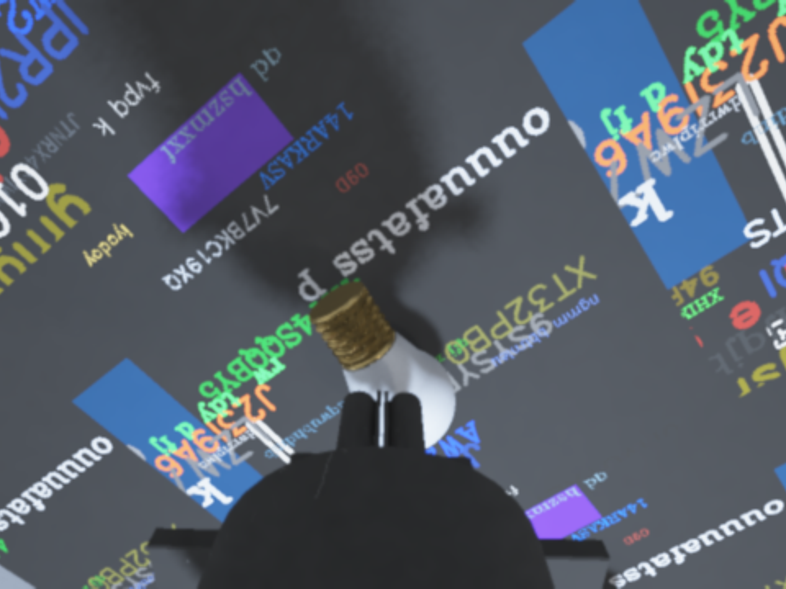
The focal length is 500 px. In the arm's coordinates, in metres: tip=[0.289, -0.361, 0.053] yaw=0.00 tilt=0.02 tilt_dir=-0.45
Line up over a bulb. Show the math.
Bulb: at (382, 357)
Going straight down, the gripper lands at: (382, 389)
Gap right in the image ≈ 0.000 m
Gap up in the image ≈ 0.011 m
Image right, in the arm's axes = (cos(yaw), sin(yaw)) = (cos(0.00), sin(0.00)) = (1.000, 0.000)
Image up, in the arm's axes = (-sin(yaw), cos(yaw)) = (0.000, 1.000)
Move = gap right × image right + gap up × image up = 0.000 × (1.000, 0.000) + 0.011 × (0.000, 1.000) = (0.000, 0.011) m
Goal = tip + move = (0.289, -0.361) + (0.000, 0.011) = (0.289, -0.350) m
Length of the move = √(0.000² + 0.011²) = 0.011 m
Lined up before the move (within 0.02 m)? 0.011 < 0.02, so yes
